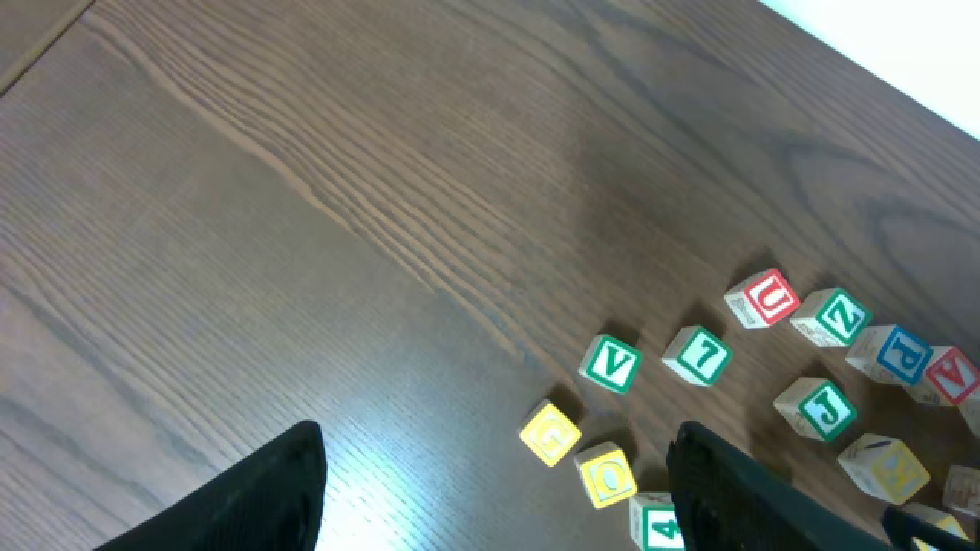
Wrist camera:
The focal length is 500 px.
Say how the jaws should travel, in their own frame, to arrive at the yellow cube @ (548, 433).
The gripper should go 36mm right, 162mm down and 175mm forward.
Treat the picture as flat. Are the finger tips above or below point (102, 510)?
The finger tips appear above point (102, 510) in the picture.
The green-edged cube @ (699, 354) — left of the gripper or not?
no
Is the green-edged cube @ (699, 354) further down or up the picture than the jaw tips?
The green-edged cube @ (699, 354) is further up in the picture.
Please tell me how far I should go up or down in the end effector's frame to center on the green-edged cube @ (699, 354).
It's 120mm down in the gripper's frame.
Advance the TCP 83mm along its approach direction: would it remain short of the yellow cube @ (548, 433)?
yes
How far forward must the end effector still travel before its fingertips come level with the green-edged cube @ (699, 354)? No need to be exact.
Approx. 204mm.
